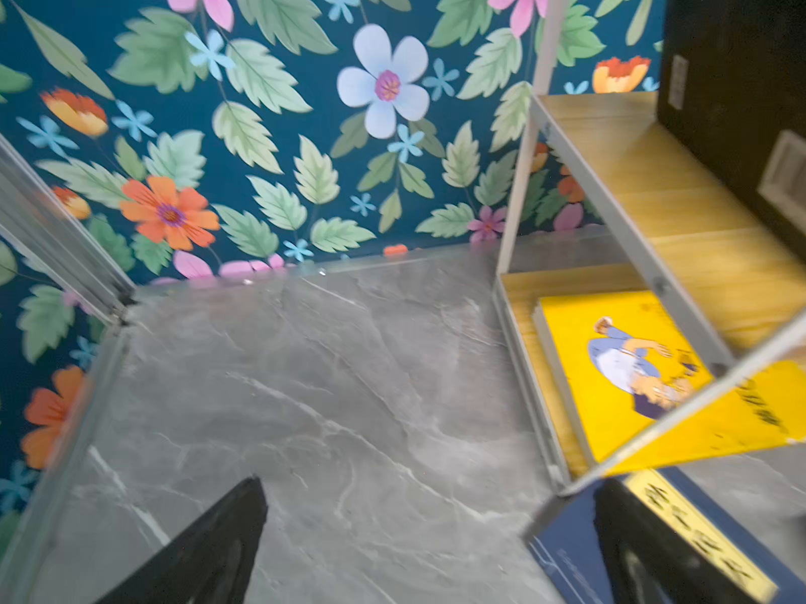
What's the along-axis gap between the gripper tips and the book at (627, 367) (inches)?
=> 6.8 in.
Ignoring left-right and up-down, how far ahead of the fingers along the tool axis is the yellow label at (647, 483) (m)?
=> 0.116 m.
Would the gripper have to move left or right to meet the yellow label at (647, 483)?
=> Right.
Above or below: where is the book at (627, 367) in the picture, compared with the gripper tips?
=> Above.
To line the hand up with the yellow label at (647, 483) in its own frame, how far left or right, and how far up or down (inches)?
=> Right 6.6 in and down 5.9 in.
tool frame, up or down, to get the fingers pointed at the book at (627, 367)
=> Down.
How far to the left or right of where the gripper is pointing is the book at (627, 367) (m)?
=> Right 0.166 m.
